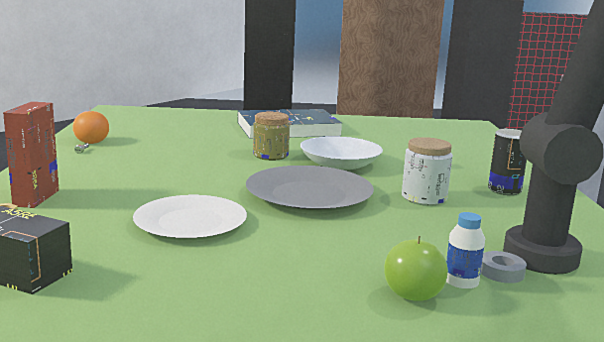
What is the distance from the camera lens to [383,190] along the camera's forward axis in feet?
3.963

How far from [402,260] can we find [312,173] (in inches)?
19.44

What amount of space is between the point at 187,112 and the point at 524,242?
111.6 centimetres

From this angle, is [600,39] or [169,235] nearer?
[600,39]

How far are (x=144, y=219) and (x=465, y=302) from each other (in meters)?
0.511

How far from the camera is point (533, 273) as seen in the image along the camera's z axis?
35.33 inches

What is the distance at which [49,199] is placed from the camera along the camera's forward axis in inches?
42.75

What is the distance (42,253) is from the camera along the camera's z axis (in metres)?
0.782

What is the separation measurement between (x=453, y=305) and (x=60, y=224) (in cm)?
52.3

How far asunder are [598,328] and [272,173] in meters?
0.657

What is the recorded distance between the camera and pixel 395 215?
1087 mm

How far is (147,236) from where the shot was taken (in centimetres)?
95.9

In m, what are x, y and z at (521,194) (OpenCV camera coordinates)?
(0.436, 0.047, 1.222)

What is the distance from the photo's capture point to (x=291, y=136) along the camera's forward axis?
5.119 feet

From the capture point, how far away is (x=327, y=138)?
1.427 meters

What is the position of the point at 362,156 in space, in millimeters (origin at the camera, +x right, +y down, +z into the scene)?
(137, -34, 1390)

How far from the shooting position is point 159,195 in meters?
1.128

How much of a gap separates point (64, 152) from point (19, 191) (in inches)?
12.99

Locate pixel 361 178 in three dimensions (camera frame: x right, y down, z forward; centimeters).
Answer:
(11.7, 1.5, 120.7)
